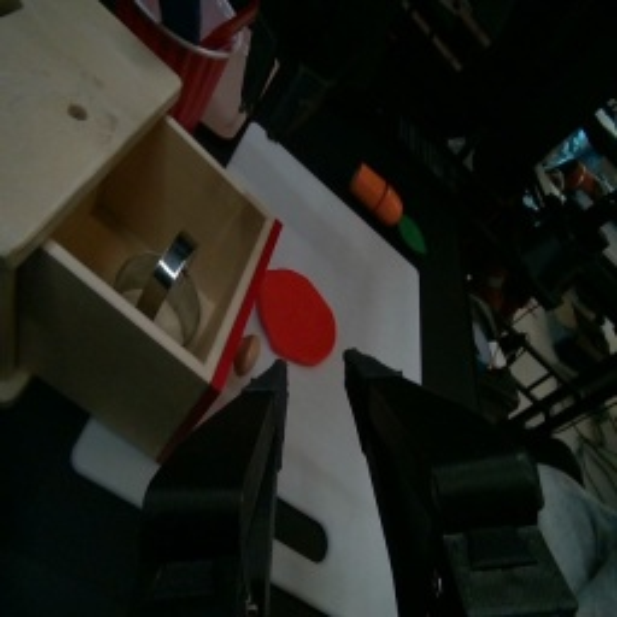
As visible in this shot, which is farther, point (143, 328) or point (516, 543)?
point (143, 328)

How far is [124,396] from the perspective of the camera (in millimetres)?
210

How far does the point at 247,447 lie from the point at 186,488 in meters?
0.016

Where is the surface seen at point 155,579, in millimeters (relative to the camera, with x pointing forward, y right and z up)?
(68, -28, -37)

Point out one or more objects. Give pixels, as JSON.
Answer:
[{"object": "flat red dough disc", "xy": [295, 314]}, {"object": "white cutting board", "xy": [362, 266]}, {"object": "round metal cutter", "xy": [172, 261]}, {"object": "pale wooden box", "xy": [85, 109]}]

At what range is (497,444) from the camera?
0.077 metres

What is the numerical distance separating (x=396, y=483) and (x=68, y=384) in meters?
0.196

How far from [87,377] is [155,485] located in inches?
6.47

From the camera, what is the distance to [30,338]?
0.201 meters

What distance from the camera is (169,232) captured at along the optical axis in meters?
0.286

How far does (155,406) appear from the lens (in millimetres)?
207

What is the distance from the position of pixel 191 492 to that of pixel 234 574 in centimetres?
1.4

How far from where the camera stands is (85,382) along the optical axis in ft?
0.693

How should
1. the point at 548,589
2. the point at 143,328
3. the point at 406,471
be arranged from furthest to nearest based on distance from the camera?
the point at 143,328 > the point at 406,471 > the point at 548,589

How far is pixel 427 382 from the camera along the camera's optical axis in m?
0.425

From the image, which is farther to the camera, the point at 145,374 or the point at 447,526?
the point at 145,374

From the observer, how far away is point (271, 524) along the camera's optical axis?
108 mm

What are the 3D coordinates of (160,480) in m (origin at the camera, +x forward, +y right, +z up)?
(0.074, -0.029, -0.026)
